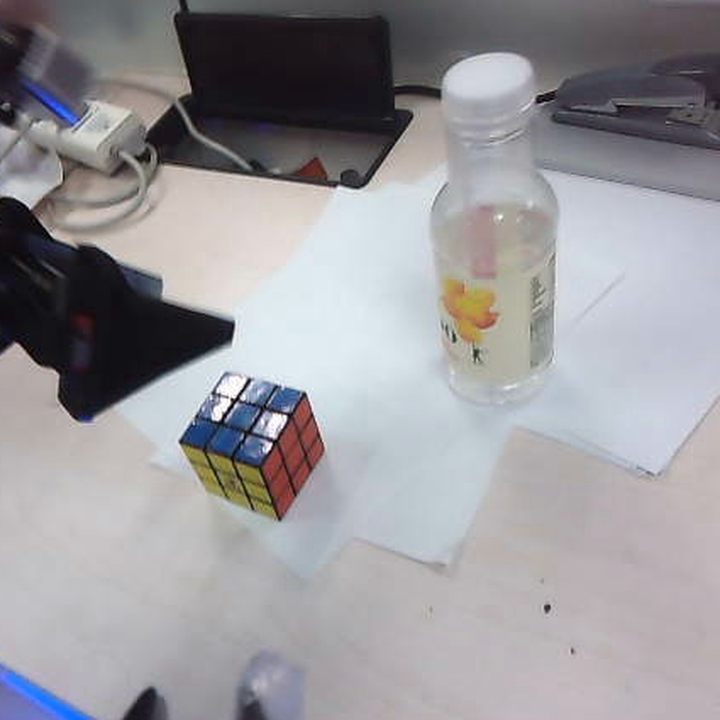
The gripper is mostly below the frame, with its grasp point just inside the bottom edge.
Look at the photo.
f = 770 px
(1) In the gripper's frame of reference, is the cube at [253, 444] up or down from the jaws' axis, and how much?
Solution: 16.5 cm down
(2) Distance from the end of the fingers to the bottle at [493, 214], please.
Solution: approx. 33.1 cm
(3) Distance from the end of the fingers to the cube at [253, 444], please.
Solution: approx. 33.5 cm
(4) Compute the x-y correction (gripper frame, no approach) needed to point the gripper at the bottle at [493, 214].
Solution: 11.2 cm right / 3.9 cm down
